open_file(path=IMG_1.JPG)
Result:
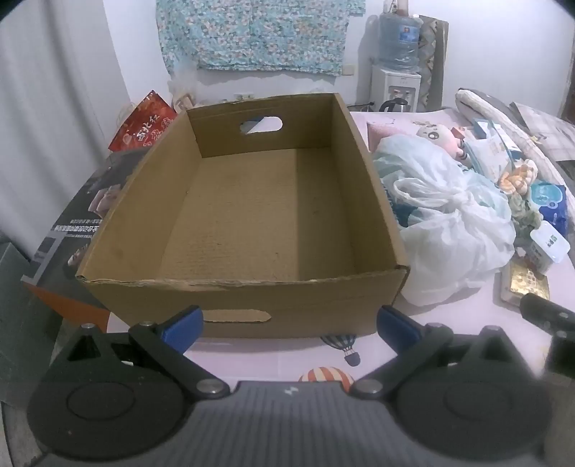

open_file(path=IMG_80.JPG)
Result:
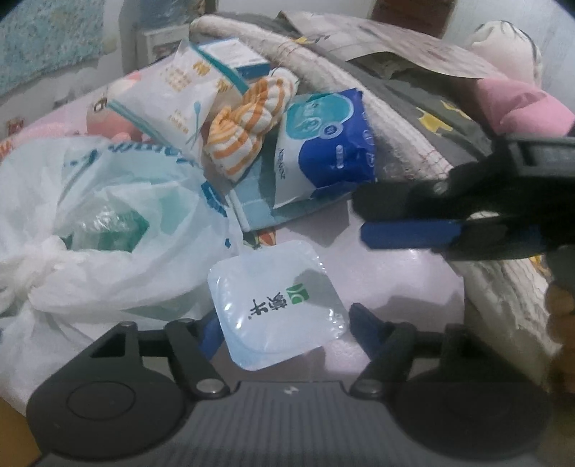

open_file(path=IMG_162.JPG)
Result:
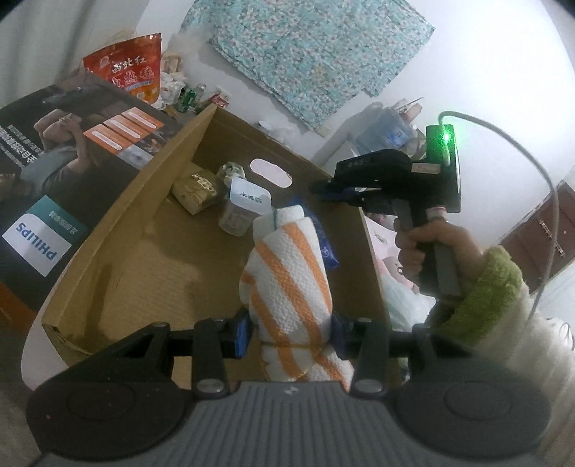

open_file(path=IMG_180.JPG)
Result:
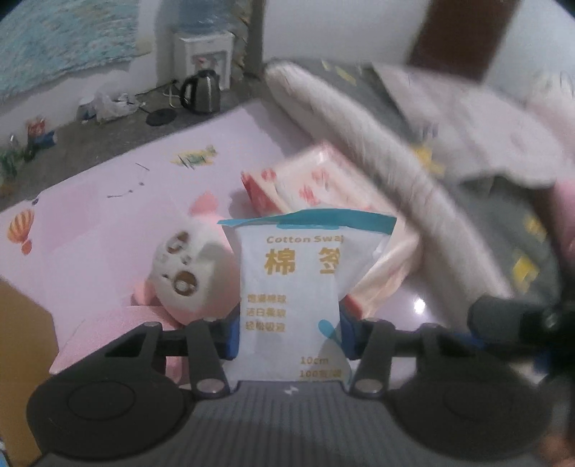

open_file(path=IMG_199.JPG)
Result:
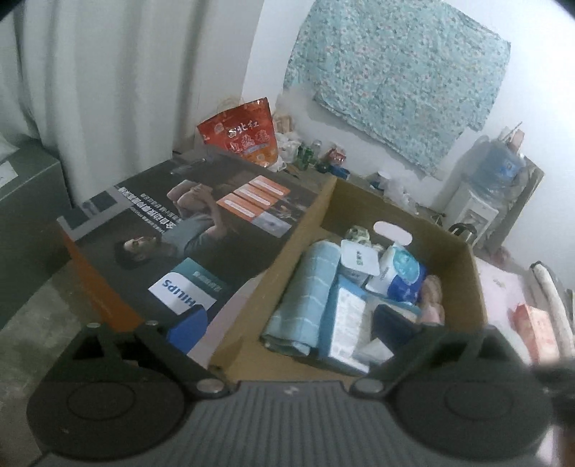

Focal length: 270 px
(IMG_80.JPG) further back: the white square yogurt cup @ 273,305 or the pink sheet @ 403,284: The pink sheet.
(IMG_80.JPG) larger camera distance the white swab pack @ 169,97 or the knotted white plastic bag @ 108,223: The white swab pack.
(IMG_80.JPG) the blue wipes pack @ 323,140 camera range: 21 cm.
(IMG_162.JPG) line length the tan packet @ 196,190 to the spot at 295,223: 26 cm.
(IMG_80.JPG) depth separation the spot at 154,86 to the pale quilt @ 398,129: 8 cm.
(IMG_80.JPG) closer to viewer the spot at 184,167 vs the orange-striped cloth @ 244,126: The spot at 184,167.
